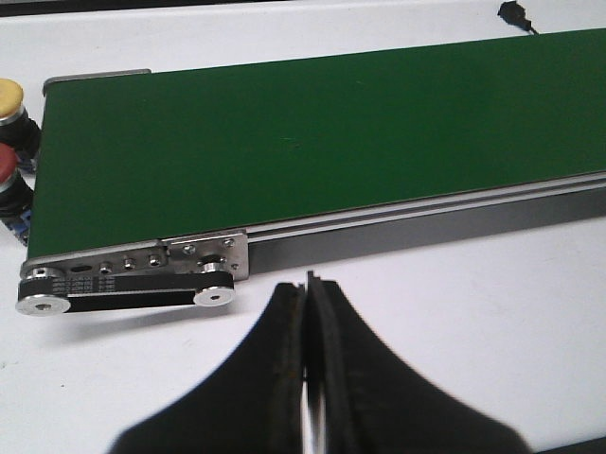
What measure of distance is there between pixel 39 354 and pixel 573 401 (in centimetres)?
35.8

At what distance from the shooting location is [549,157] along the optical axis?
33.7cm

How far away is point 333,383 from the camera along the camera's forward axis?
0.246ft

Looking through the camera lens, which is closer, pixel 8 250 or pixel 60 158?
pixel 60 158

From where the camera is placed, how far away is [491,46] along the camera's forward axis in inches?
15.87

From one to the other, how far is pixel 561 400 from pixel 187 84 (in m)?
0.35

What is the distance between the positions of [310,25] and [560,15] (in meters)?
0.30

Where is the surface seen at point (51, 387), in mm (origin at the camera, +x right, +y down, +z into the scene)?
(-162, 117, 301)

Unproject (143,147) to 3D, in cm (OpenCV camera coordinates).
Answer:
(-11.1, -4.1, 32.3)

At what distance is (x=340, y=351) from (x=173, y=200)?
236 mm

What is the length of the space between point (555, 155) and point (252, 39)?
0.32m

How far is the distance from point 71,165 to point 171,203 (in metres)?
0.07

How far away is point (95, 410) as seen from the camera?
29.5cm

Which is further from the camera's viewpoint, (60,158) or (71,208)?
(60,158)

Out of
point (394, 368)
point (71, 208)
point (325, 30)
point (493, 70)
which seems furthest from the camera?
point (325, 30)

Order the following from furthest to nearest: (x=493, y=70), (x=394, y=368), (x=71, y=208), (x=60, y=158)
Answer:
(x=493, y=70) > (x=60, y=158) > (x=71, y=208) > (x=394, y=368)

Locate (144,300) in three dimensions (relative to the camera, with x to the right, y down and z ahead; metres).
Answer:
(-0.101, 0.060, 0.296)

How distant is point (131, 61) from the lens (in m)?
0.47

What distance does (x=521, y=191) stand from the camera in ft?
1.07

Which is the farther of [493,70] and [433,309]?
[493,70]

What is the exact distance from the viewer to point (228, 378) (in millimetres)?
73

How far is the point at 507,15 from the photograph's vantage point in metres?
0.53

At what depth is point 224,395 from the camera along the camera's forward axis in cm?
6.8
